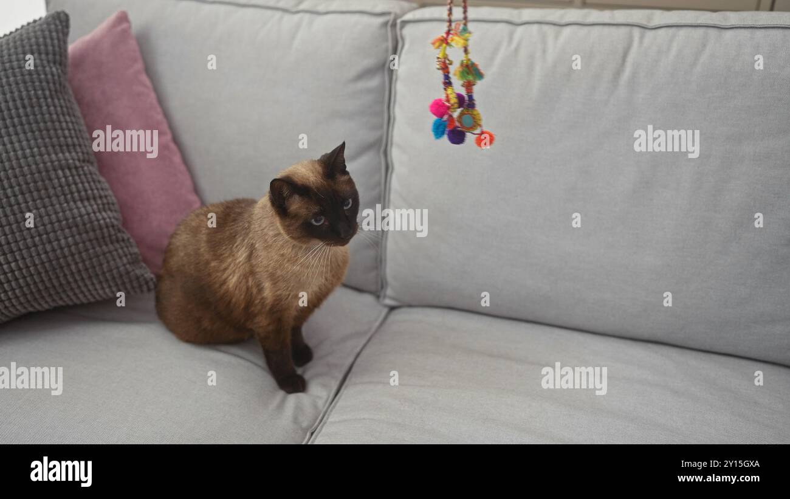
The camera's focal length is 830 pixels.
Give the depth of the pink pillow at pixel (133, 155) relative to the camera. Roughly 122.6 cm from the viewpoint.
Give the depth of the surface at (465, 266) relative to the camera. Roughly 120.8 cm from the viewpoint.
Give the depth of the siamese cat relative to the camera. Roughly 106.4 cm from the viewpoint.
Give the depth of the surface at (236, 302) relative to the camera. Roughly 110.2 cm from the viewpoint.
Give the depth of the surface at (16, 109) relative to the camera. Roughly 108.0 cm from the viewpoint.
